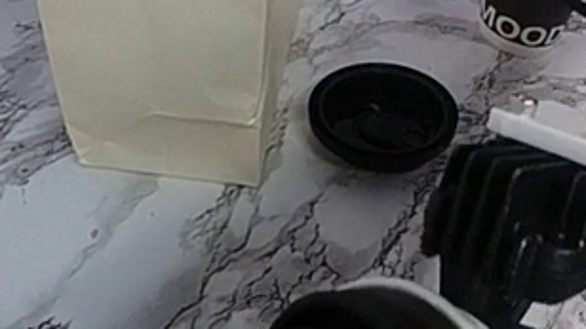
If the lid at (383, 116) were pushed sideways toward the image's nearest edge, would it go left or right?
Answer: right
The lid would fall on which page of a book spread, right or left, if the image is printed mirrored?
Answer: left
